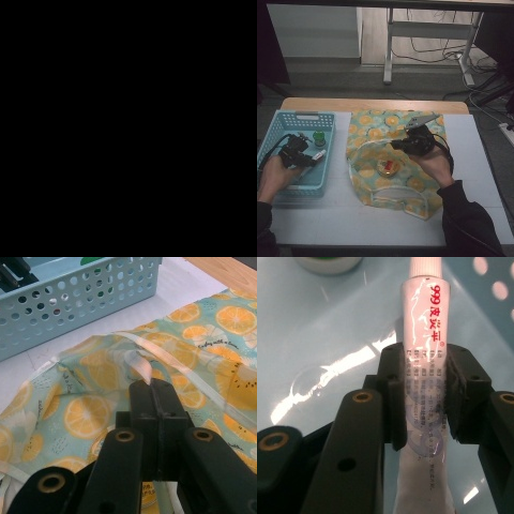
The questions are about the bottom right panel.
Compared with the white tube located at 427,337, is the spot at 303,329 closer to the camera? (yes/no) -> no
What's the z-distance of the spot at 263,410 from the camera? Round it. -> Estimated at 12 cm.
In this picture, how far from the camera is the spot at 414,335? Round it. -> About 8 cm from the camera.
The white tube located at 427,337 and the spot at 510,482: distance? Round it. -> They're about 5 cm apart.
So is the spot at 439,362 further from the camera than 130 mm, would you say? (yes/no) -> no
